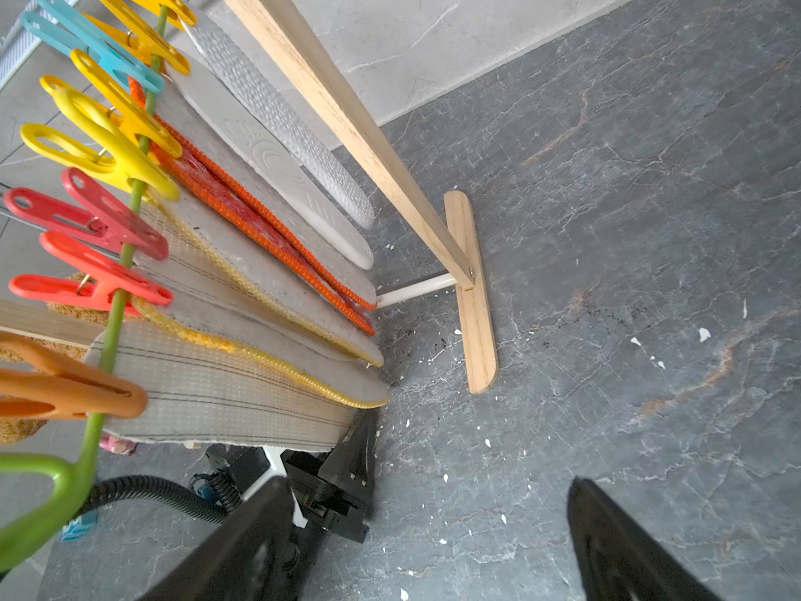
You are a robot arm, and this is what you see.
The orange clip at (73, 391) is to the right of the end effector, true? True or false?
False
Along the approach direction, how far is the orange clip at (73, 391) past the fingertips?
Approximately 31 mm
